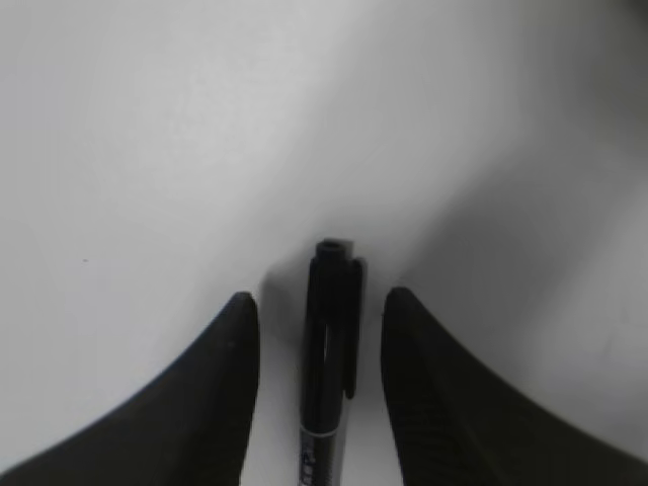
1. How far is the black pen at column 329, row 354 away from the point at column 358, row 263?
A) 1.1 centimeters
B) 2.3 centimeters
B
2. What depth does the camera see the point at column 358, row 263 at?
A) 48.4 centimeters
B) 12.0 centimeters
C) 6.0 centimeters
D) 24.1 centimeters
B
3. I'd like the distance from the camera to the black pen at column 329, row 354.
A) 29.7 centimeters
B) 12.0 centimeters
C) 18.9 centimeters
B
4. What is the depth value of the point at column 7, row 120?
A) 19.6 centimeters
B) 7.2 centimeters
C) 4.4 centimeters
D) 11.9 centimeters
D
5. What distance separates the point at column 493, row 84 from the camera?
A) 11.0 centimeters
B) 4.1 centimeters
C) 6.7 centimeters
D) 17.9 centimeters
A
